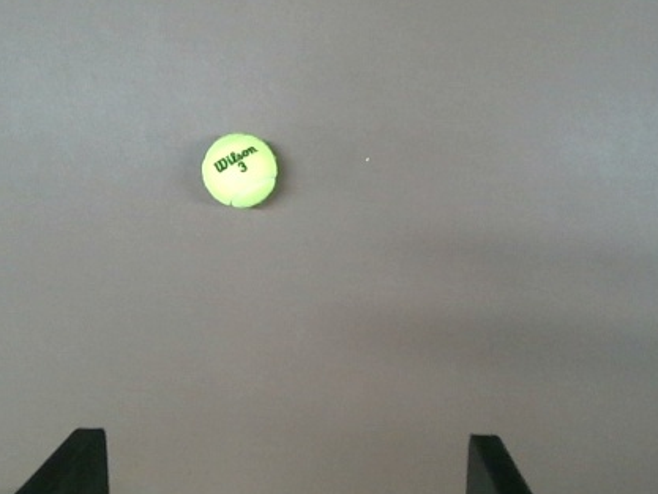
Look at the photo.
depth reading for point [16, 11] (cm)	59
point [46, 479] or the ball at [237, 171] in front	point [46, 479]
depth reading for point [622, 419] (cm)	65
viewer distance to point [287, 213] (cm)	61
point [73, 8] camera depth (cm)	59
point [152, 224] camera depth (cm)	61
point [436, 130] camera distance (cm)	61
